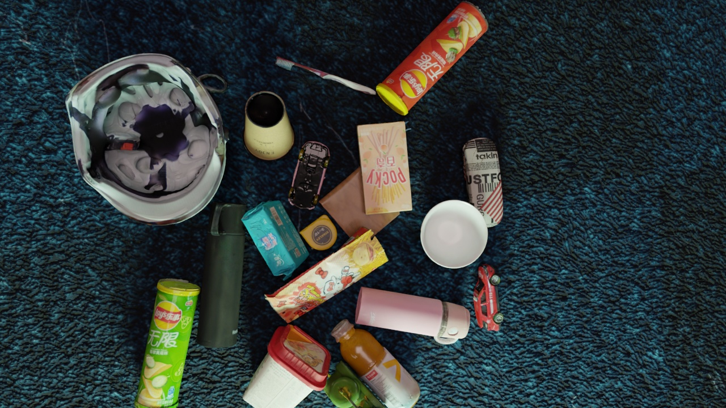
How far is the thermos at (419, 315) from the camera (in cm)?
92.9
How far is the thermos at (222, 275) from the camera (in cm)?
88.2
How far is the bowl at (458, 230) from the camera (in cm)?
92.6
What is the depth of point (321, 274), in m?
0.85
